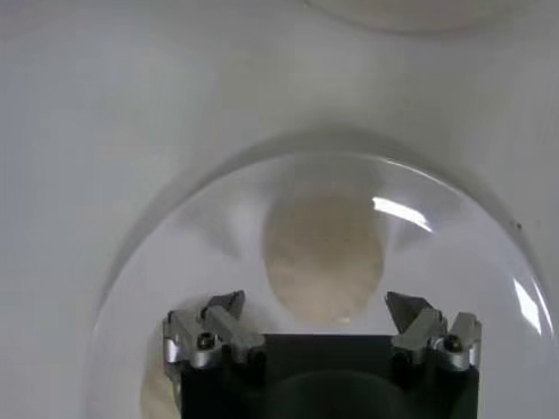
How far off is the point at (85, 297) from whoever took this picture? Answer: 26.2 centimeters.
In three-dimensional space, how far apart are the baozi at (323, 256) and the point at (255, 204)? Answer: 5.9 centimeters.
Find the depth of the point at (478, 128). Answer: 26.6 centimeters.
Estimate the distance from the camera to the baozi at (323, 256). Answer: 25.5 centimeters.
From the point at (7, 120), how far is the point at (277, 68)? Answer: 19.0 centimeters.
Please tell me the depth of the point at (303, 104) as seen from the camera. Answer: 26.6 centimeters.
